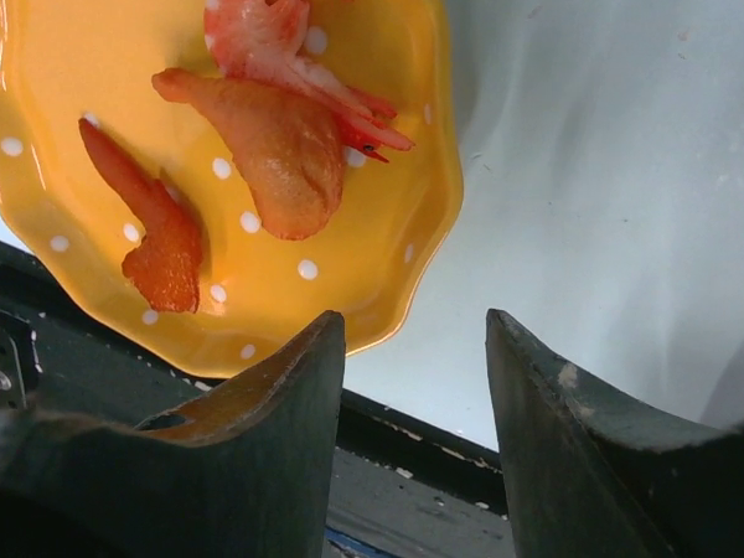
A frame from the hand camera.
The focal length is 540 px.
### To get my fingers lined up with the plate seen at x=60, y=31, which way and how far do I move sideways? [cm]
Left: 12.8 centimeters

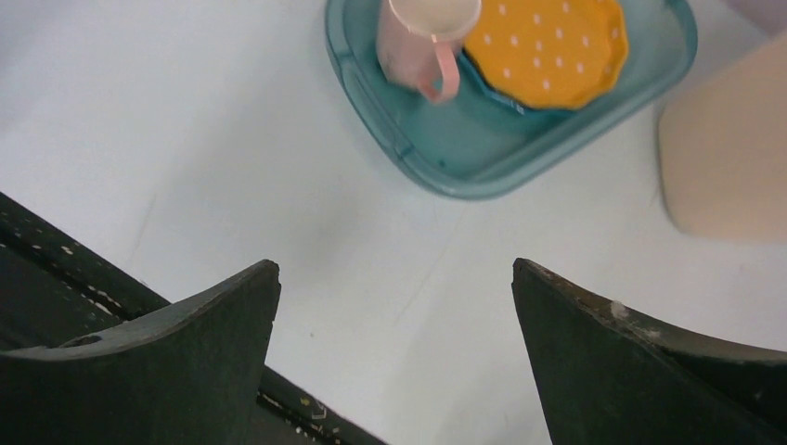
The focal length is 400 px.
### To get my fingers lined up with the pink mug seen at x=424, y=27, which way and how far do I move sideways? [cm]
Right: 2.3 centimeters

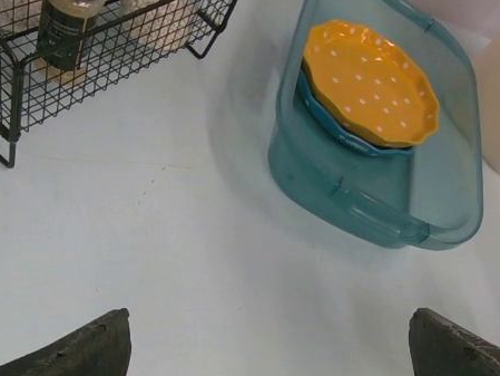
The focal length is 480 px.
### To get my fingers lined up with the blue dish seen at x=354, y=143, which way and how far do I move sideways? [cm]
Right: 9.7 centimeters

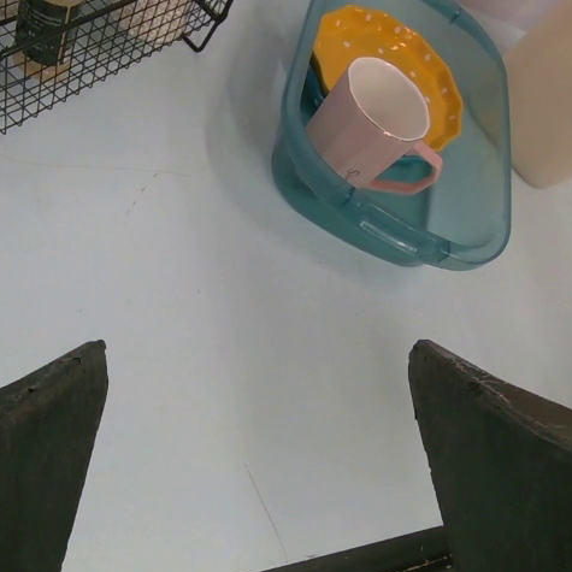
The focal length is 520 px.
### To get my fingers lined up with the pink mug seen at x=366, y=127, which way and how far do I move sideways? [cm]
Right: 8.3 centimeters

